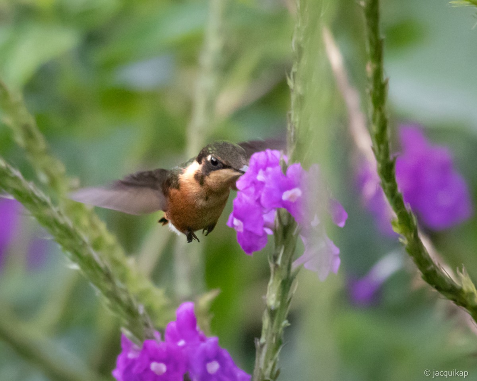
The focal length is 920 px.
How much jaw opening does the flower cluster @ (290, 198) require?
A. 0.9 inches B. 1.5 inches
B
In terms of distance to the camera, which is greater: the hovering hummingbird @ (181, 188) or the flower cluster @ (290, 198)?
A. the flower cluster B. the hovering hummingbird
B
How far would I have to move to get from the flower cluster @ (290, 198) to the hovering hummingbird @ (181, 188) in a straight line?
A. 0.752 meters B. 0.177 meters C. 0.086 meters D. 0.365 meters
C
